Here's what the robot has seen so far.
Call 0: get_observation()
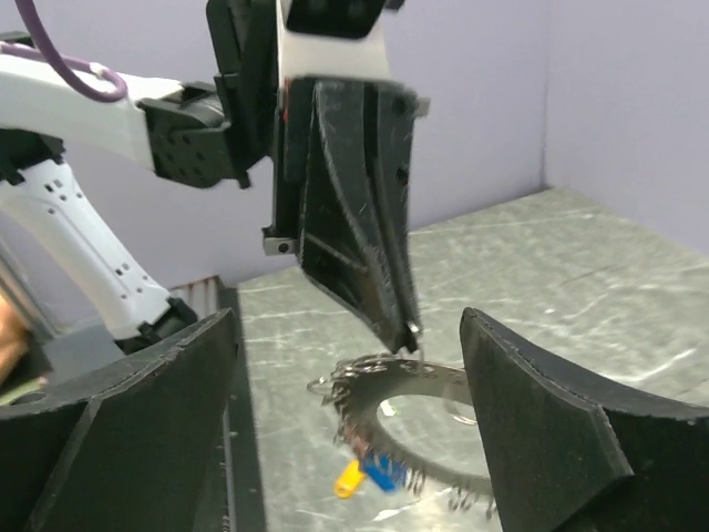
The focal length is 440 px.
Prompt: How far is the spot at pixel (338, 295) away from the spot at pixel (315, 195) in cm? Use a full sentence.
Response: In the real scene, the spot at pixel (338, 295) and the spot at pixel (315, 195) are separated by 5.2 centimeters, point to point.

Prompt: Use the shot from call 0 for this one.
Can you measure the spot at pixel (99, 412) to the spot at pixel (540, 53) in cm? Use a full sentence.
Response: The distance from the spot at pixel (99, 412) to the spot at pixel (540, 53) is 94.6 centimeters.

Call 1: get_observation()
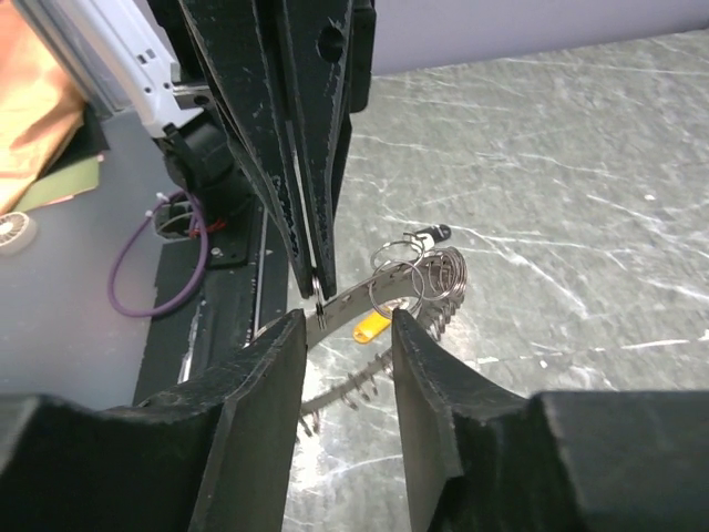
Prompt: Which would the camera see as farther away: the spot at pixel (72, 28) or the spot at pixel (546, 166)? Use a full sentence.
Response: Between the spot at pixel (72, 28) and the spot at pixel (546, 166), the one lying at greater depth is the spot at pixel (72, 28).

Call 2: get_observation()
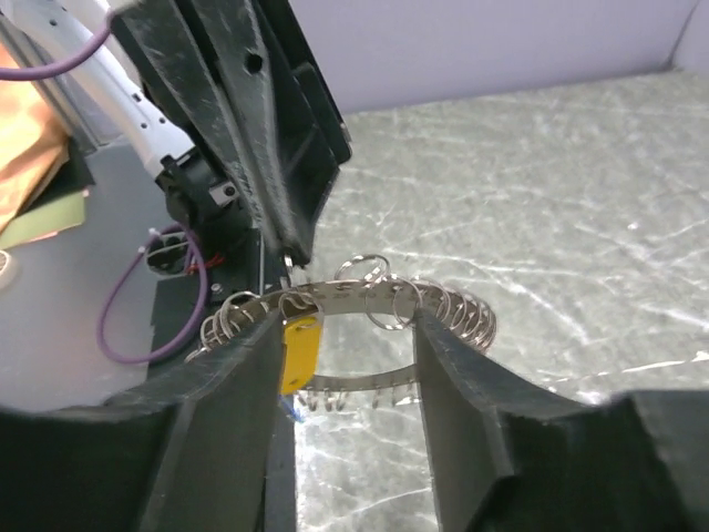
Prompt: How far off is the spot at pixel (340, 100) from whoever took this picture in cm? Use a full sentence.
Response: Judging by eye, the spot at pixel (340, 100) is 75.3 centimeters from the camera.

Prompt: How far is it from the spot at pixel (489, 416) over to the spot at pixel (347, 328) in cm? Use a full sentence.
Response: Measured in 3D, the distance from the spot at pixel (489, 416) to the spot at pixel (347, 328) is 42.8 centimeters.

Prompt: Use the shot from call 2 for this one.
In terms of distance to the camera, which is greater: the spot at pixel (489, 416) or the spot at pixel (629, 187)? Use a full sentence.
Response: From the camera's viewpoint, the farther of the spot at pixel (489, 416) and the spot at pixel (629, 187) is the spot at pixel (629, 187).

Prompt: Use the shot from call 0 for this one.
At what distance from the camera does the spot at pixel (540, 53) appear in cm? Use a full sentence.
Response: In camera coordinates, the spot at pixel (540, 53) has a depth of 82.5 centimeters.

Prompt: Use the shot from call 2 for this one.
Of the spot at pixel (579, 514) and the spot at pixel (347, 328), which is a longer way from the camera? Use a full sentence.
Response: Checking the spot at pixel (579, 514) against the spot at pixel (347, 328), the farther from the camera turns out to be the spot at pixel (347, 328).

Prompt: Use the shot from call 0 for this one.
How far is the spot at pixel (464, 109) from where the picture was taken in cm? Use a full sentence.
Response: The depth of the spot at pixel (464, 109) is 83.1 centimeters.

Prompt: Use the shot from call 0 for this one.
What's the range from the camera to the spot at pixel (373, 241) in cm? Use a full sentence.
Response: From the lens, the spot at pixel (373, 241) is about 19.7 centimeters away.

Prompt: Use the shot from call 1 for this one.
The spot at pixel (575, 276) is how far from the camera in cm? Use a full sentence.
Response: The camera sees the spot at pixel (575, 276) at a depth of 46.3 centimeters.

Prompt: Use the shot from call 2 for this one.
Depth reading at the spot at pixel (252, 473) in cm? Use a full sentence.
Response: The camera is separated from the spot at pixel (252, 473) by 10.4 centimeters.

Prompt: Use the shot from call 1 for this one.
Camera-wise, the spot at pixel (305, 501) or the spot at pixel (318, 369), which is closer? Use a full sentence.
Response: In the depth comparison of the spot at pixel (305, 501) and the spot at pixel (318, 369), the closer one is the spot at pixel (305, 501).

